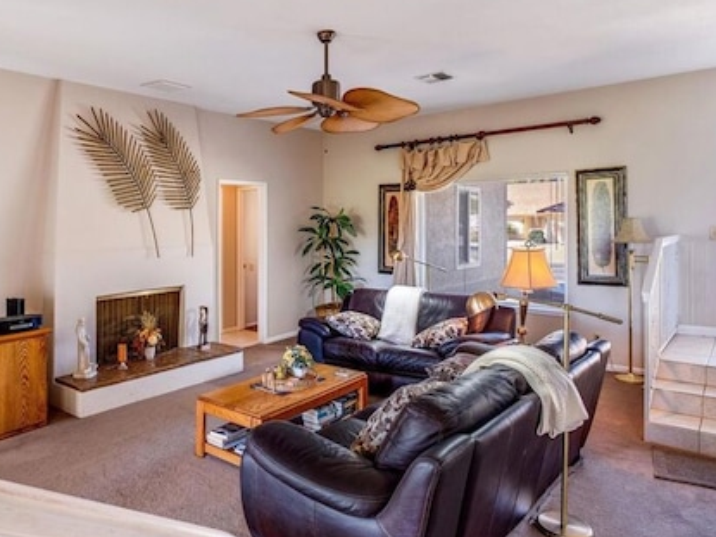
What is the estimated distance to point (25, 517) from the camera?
0.56 m

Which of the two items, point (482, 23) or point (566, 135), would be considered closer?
point (482, 23)

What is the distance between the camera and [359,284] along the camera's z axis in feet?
23.8

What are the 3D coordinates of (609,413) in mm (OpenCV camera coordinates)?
(1918, 1120, 4519)

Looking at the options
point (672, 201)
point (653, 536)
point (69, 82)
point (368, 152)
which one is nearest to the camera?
point (653, 536)

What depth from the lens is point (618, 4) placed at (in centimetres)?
349

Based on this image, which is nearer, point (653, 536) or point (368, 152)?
point (653, 536)

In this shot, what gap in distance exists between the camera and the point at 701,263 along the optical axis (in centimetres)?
520

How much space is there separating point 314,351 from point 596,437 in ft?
7.69

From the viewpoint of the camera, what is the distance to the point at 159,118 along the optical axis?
5.24 m

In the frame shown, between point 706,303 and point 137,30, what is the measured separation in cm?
517

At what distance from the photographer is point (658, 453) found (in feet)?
12.5

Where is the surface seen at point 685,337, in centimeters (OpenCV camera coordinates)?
(276, 59, 506)

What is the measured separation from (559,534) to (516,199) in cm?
405

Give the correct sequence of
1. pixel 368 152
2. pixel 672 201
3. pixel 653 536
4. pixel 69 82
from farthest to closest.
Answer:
pixel 368 152 → pixel 672 201 → pixel 69 82 → pixel 653 536

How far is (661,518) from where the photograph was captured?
3003mm

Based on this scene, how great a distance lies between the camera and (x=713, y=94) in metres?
5.10

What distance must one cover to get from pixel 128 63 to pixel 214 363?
9.15ft

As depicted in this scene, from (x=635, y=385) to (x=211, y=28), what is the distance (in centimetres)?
465

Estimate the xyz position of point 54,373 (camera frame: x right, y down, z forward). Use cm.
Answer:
(-260, 90, 437)

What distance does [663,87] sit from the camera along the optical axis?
17.3 feet

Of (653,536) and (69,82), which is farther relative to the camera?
(69,82)

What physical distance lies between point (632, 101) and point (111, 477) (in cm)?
540
